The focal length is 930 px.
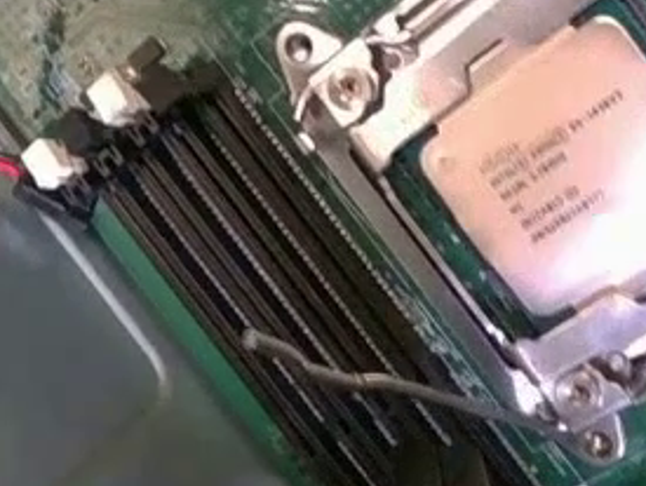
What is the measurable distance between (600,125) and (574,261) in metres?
0.025

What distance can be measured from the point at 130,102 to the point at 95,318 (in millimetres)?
48

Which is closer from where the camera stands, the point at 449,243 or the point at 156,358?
the point at 449,243

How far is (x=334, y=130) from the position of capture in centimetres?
17.2

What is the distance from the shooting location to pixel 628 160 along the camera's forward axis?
0.152m

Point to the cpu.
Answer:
(579, 196)

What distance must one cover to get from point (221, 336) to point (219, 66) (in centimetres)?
5.6

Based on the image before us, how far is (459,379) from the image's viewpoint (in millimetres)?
183

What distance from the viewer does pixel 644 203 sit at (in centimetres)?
15.4

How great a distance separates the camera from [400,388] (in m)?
0.186

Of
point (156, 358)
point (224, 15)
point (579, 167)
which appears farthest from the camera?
point (156, 358)

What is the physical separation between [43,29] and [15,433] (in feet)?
0.271

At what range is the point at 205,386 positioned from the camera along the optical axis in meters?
0.202

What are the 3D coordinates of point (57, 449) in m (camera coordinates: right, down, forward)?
(-0.047, 0.036, 0.166)

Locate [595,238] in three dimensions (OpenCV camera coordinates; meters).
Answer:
(0.047, -0.001, 0.158)

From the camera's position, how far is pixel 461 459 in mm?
145

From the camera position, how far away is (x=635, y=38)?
5.84 inches

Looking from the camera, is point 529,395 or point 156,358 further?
point 156,358
